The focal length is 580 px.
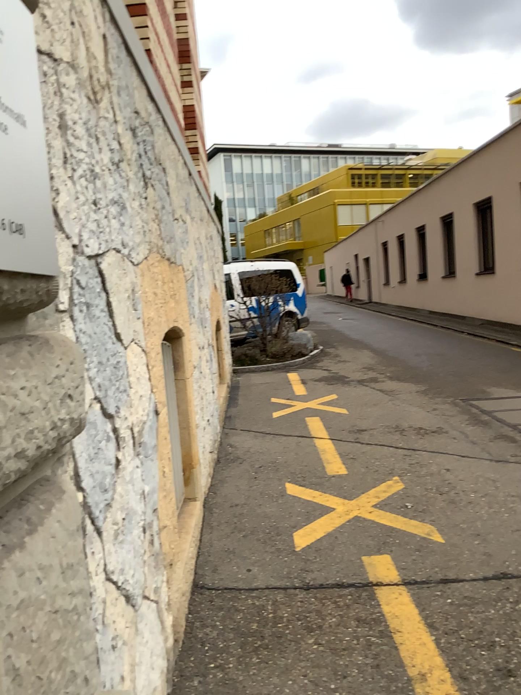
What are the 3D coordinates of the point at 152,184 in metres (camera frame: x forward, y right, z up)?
(2.63, -0.49, 0.71)

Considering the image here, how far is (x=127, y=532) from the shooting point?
1.86 m

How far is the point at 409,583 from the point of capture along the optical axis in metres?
2.67

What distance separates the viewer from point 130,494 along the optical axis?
1841mm

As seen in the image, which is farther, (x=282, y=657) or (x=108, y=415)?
(x=282, y=657)

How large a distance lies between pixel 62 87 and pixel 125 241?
1.97 ft

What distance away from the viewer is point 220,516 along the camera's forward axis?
3.52 m

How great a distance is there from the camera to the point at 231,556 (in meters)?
3.01

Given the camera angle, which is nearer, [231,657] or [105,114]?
[105,114]

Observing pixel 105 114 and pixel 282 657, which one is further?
pixel 282 657

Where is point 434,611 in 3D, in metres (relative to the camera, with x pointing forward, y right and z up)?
(2.44, 0.74, -1.15)

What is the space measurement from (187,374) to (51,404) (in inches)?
95.2

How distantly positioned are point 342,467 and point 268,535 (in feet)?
3.98

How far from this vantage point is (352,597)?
103 inches

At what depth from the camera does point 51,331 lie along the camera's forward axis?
36.7 inches

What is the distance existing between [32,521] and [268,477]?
3450mm

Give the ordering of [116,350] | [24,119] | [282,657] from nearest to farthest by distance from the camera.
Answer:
1. [24,119]
2. [116,350]
3. [282,657]

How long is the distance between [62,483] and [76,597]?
178 millimetres

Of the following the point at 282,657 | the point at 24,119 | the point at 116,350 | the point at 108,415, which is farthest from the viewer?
the point at 282,657

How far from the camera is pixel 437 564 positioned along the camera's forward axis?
282 cm

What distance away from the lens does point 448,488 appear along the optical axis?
375 cm

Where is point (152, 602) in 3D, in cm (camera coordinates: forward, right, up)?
(175, -33, -80)

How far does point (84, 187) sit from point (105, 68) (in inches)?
23.2
